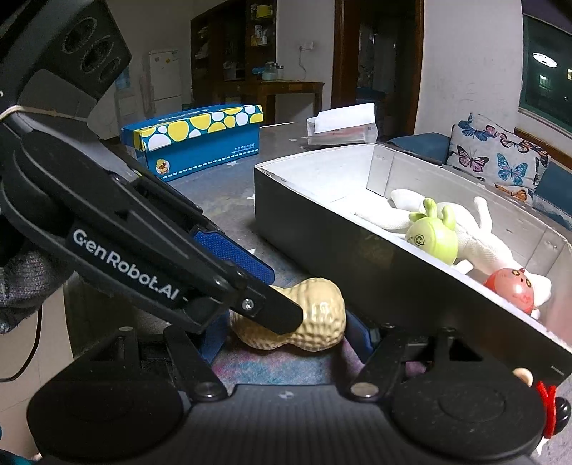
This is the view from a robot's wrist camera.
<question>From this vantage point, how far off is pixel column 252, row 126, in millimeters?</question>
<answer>448 mm</answer>
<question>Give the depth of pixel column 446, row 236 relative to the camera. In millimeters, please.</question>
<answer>183 mm</answer>
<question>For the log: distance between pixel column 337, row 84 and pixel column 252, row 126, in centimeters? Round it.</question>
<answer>222 cm</answer>
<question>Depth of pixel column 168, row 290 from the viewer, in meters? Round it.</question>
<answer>0.07 m</answer>
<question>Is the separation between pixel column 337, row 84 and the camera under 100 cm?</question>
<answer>nope</answer>
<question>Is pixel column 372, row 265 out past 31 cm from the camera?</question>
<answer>nope</answer>
